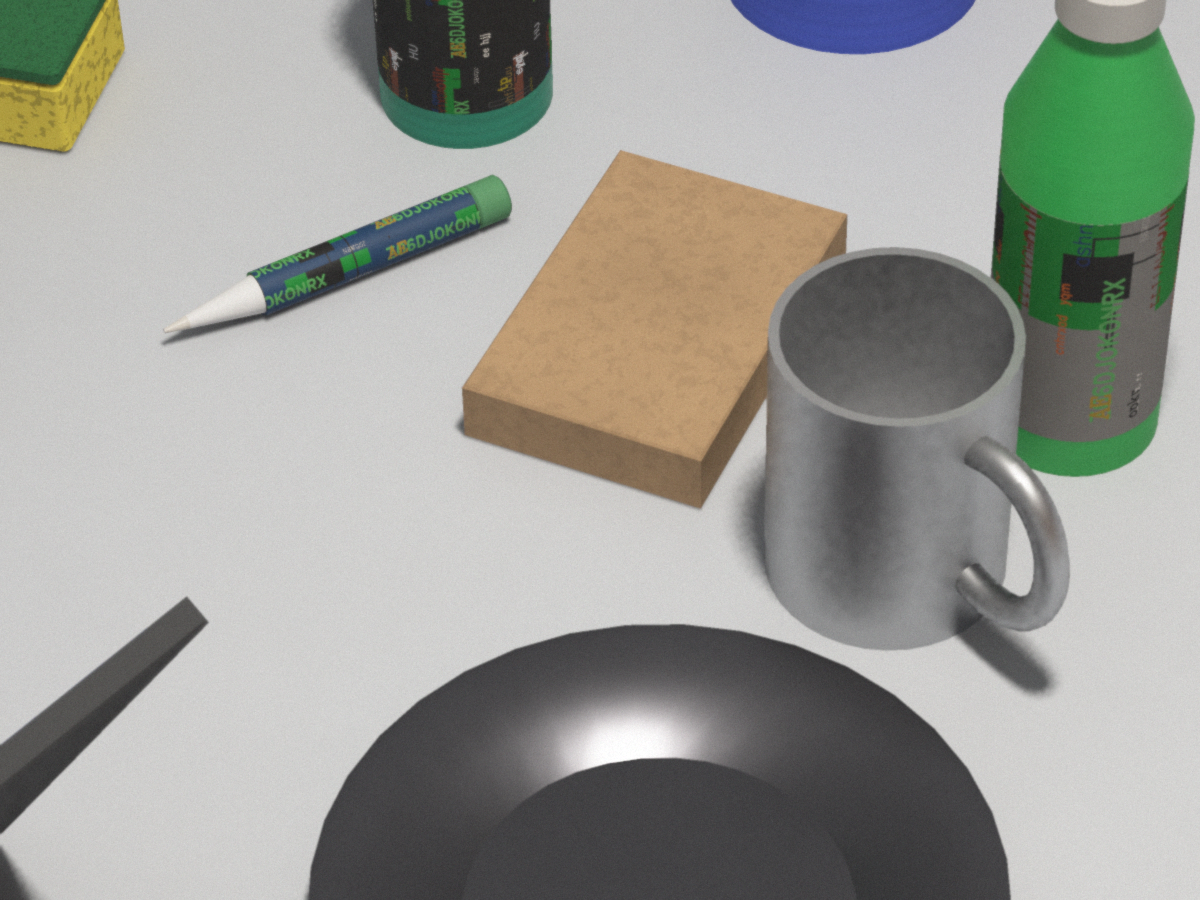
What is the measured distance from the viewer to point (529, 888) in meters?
1.01

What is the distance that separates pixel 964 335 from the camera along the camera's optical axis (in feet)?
3.49

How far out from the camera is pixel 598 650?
3.462ft

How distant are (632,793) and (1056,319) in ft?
0.60

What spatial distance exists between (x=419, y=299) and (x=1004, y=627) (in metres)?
0.23

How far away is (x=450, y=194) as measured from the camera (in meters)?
1.19

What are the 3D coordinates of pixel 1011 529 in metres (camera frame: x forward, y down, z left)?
(1.103, 0.023, -0.121)

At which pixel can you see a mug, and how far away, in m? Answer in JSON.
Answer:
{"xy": [901, 488], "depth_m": 1.023}

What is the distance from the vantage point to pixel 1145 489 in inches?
43.81

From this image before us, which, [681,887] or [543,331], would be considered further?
[543,331]

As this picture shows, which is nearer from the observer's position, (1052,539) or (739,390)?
(1052,539)

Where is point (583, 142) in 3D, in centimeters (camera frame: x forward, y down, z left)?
(122.6, -10.0, 0.5)

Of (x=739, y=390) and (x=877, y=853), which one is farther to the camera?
(x=739, y=390)

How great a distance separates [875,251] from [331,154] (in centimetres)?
24.1

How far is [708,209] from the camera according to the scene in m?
1.17

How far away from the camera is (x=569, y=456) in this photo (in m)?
1.12

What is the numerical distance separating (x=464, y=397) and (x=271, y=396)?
65mm

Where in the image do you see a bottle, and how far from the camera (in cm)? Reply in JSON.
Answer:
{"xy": [1093, 231], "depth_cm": 104.6}

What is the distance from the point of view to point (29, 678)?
3.510 feet
